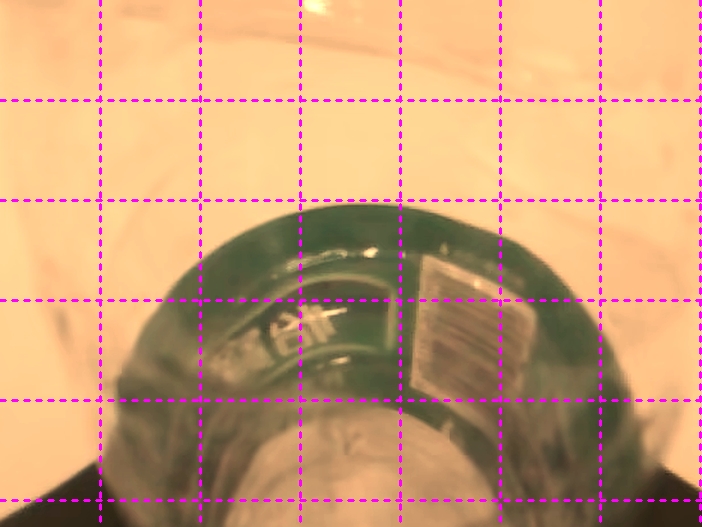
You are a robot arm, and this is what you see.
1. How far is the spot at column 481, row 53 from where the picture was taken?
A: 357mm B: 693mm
A
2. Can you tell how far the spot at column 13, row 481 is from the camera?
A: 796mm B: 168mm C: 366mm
B
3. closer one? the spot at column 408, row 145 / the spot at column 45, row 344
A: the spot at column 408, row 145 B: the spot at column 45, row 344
B
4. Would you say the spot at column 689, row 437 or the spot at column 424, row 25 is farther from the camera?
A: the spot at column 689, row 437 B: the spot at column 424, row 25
B
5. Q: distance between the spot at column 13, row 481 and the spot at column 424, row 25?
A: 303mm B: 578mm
A
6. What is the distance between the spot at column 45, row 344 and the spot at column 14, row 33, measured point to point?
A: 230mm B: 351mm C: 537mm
A
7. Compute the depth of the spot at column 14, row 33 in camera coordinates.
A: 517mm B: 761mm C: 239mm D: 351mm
D
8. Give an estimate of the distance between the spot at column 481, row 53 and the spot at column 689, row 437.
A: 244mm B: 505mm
A
